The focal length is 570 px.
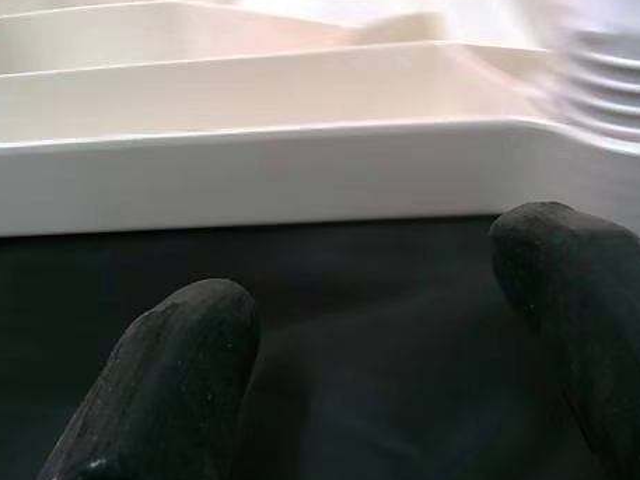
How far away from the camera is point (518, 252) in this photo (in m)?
0.093

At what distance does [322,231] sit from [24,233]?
0.260 ft

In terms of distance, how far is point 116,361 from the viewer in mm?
74

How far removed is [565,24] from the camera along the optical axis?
0.110 meters

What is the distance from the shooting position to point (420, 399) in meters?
0.106

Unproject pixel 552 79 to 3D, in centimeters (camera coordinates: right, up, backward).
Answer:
(4.9, 3.4, -11.8)

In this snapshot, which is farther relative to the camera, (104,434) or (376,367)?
(376,367)

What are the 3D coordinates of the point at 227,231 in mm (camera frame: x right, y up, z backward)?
(-23, 2, -139)

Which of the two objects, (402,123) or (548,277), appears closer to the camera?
(548,277)

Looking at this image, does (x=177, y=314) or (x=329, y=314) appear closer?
(x=177, y=314)

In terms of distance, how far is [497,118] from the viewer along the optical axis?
119 mm

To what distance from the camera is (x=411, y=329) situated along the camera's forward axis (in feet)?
0.383

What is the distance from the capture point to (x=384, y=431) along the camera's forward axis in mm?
103

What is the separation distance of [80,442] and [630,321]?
0.202 ft

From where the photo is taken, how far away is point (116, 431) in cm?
6.2

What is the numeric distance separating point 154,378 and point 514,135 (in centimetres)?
8.9

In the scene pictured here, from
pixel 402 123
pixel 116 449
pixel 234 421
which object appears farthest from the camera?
pixel 402 123

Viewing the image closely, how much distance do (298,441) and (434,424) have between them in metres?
0.024

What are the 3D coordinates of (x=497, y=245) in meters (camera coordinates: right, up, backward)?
(0.032, -0.001, -0.103)

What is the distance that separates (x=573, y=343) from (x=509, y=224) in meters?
0.031

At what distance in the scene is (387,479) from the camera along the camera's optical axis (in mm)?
98

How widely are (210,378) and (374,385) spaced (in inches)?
1.64

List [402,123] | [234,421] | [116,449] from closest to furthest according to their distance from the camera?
[116,449]
[234,421]
[402,123]
